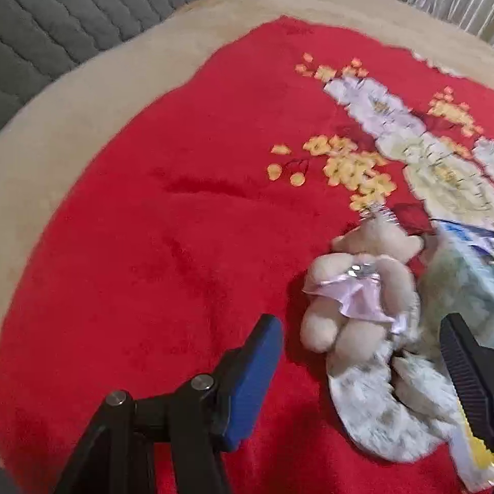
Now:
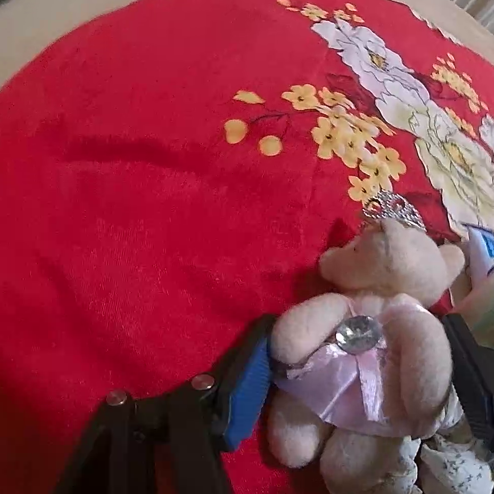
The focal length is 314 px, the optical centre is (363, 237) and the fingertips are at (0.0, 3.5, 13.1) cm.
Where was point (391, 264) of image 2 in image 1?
[378, 240]
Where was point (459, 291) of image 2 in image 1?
[425, 258]
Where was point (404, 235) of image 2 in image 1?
[386, 226]
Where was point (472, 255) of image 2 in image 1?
[438, 239]
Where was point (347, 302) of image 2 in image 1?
[352, 257]
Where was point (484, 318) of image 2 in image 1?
[434, 271]
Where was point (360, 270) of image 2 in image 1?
[359, 242]
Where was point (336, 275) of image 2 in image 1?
[343, 246]
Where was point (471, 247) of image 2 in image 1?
[439, 234]
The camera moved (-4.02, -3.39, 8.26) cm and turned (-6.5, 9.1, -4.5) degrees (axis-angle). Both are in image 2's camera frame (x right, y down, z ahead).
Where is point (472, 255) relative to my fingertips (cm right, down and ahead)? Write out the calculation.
In image 1: (438, 239)
Lens distortion: small
Without the rotation = (438, 239) rotated by (6.5, -9.1, 4.5) degrees = (388, 207)
Shift in x = 388 - 472 = -84 px
Pixels from centre = 388 - 363 = 25 px
Depth = (focal length * move right - pixels from centre * move ahead) / shift = (314 * (-4.02) - 25 * 8.26) / (-84) = (-1262.28 - 206.5) / (-84) = -1468.78 / (-84) = 17.5 cm
Right of the camera: about 6.3 cm
Down from the camera: about 1.1 cm
From the fingertips = (right, down, depth) - fingertips = (6.3, 1.1, 17.5) - (0.0, 3.5, 13.1) = (6.3, -2.4, 4.4) cm
Between the fingers? no
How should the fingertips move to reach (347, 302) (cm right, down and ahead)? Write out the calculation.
In image 1: (352, 257)
Lens distortion: small
Without the rotation = (352, 257) rotated by (6.5, -9.1, 4.5) degrees = (301, 218)
Shift in y = 218 - 302 = -84 px
Pixels from centre = 218 - 237 = -19 px
Depth = (focal length * move down - pixels from centre * move ahead) / shift = (314 * (-3.39) - (-19) * 8.26) / (-84) = (-1064.46 - (-156.94)) / (-84) = -907.52 / (-84) = 10.8 cm
Right of the camera = (x - centre x) * depth / focal length = (347 - 363) * 10.8 / 314 = -0.6 cm
Down from the camera = (y - centre y) * depth / focal length = (302 - 237) * 10.8 / 314 = 2.2 cm
From the fingertips = (right, down, depth) - fingertips = (-0.6, 2.2, 10.8) - (0.0, 3.5, 13.1) = (-0.6, -1.3, -2.3) cm
Between the fingers? maybe
